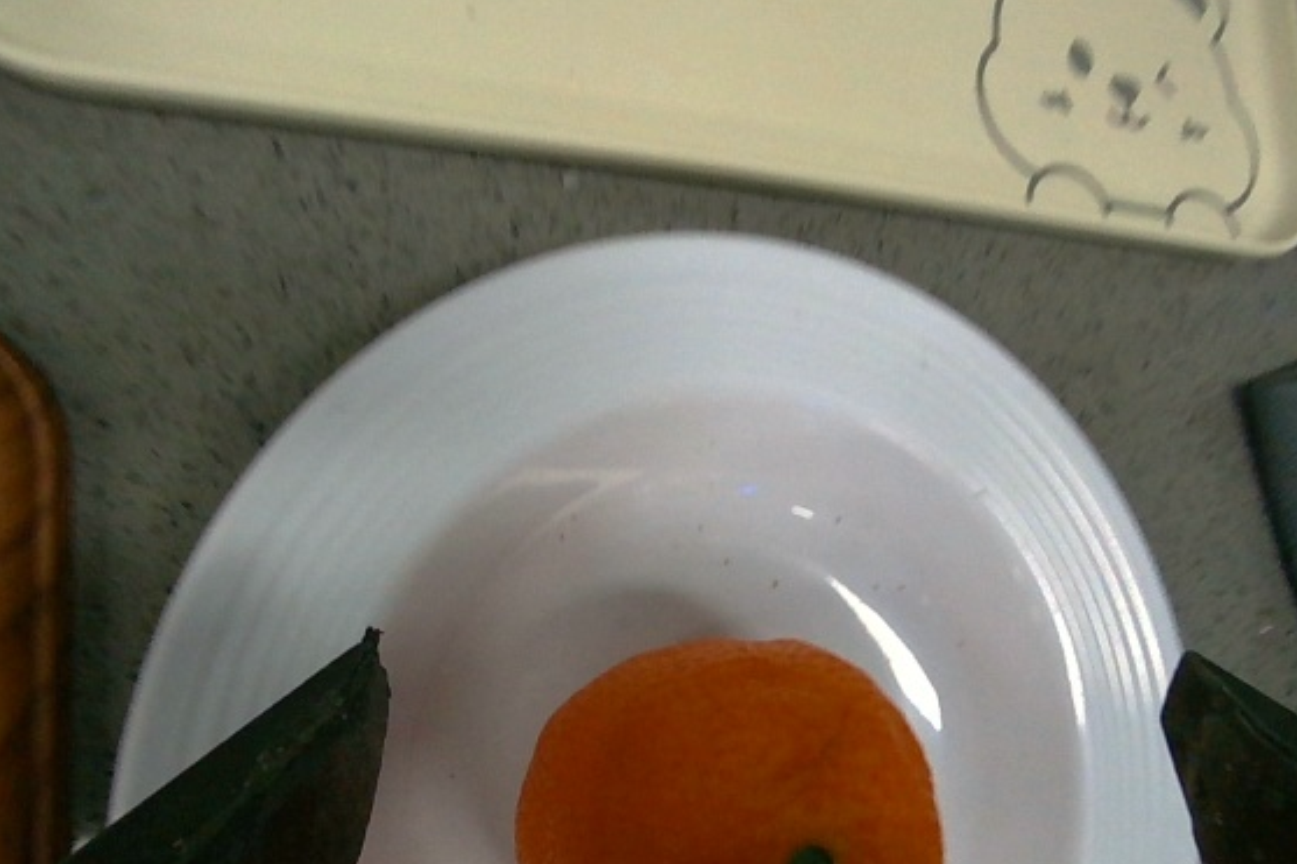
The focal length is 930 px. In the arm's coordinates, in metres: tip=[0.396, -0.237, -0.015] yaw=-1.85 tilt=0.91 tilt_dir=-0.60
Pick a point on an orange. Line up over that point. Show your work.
Orange: at (729, 846)
Spot straight below the gripper: (632, 720)
Gap right in the image ≈ 0.010 m
Gap up in the image ≈ -0.018 m
Image right, in the arm's axes = (cos(yaw), sin(yaw)) = (cos(-1.85), sin(-1.85)) = (-0.276, -0.961)
Image up, in the arm's axes = (-sin(yaw), cos(yaw)) = (0.961, -0.276)
Move = gap right × image right + gap up × image up = 0.010 × (-0.276, -0.961) + (-0.018) × (0.961, -0.276) = (-0.020, -0.005) m
Target = tip + move = (0.396, -0.237) + (-0.020, -0.005) = (0.376, -0.242) m
Length of the move = √((-0.020)² + (-0.005)²) = 0.021 m
Lined up before moving (within 0.02 m)? 0.021 ≥ 0.02, so no
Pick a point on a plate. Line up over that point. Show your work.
Plate: at (1055, 548)
Spot straight below the gripper: (632, 720)
Gap right in the image ≈ 0.104 m
Gap up in the image ≈ 0.044 m
Image right, in the arm's axes = (cos(yaw), sin(yaw)) = (cos(-1.85), sin(-1.85)) = (-0.276, -0.961)
Image up, in the arm's axes = (-sin(yaw), cos(yaw)) = (0.961, -0.276)
Move = gap right × image right + gap up × image up = 0.104 × (-0.276, -0.961) + 0.044 × (0.961, -0.276) = (0.014, -0.112) m
Target = tip + move = (0.396, -0.237) + (0.014, -0.112) = (0.410, -0.349) m
Length of the move = √(0.014² + (-0.112)²) = 0.113 m
Lined up before moving (within 0.02 m)? 0.113 ≥ 0.02, so no
